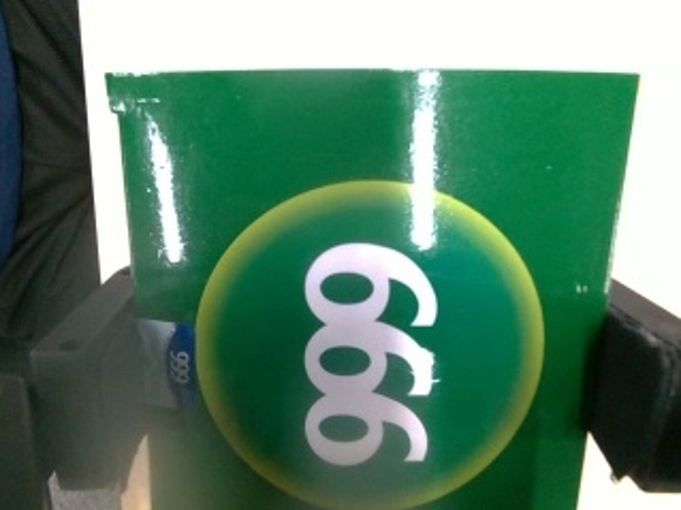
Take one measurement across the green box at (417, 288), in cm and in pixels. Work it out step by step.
True size ≈ 7.5 cm
Endpoints: (136, 287), (608, 290)
Size in pixels = √((608 - 136)² + (290 - 287)²) = 472 px
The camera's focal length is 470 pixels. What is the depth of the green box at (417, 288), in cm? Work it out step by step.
Depth = focal length × true size / size in pixels = 470 × 7.5 / 472 = 7.5 cm
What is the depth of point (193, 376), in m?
0.076
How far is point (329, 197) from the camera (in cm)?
6.9
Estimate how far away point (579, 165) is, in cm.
6.8
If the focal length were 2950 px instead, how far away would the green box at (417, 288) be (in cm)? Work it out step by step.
Depth = focal length × true size / size in pixels = 2950 × 7.5 / 472 = 46.9 cm
